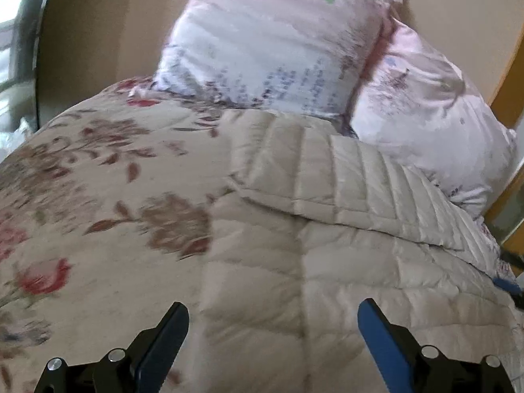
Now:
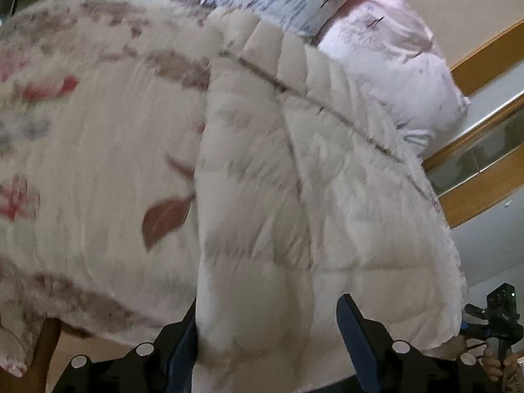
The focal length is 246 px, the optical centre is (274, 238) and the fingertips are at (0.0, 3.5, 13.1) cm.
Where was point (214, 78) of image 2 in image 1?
[214, 241]
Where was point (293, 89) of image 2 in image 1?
[317, 218]
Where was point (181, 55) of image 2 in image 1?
[182, 197]
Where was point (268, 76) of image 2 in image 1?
[282, 211]
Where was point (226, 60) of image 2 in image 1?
[231, 201]
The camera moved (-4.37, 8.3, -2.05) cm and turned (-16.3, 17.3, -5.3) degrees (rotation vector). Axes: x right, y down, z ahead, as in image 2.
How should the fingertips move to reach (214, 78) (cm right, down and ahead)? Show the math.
In image 1: (214, 241)
Lens distortion: too large to triangulate
Depth by eye ~ 17.2 cm
Right of the camera ~ -5.1 cm
Down from the camera ~ -13.5 cm
From the fingertips = (right, down, depth) - fingertips = (-5.1, -13.5, 17.2) - (0.0, 3.5, 13.1) = (-5.1, -17.0, 4.1) cm
Between the fingers? no
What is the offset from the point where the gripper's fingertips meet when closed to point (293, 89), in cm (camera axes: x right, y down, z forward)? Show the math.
In image 1: (317, 218)
Lens distortion: too large to triangulate
Depth by eye ~ 23.9 cm
Right of the camera ~ 2.1 cm
Down from the camera ~ -16.7 cm
From the fingertips = (right, down, depth) - fingertips = (2.1, -16.7, 23.9) - (0.0, 3.5, 13.1) = (2.1, -20.2, 10.8) cm
Between the fingers? no
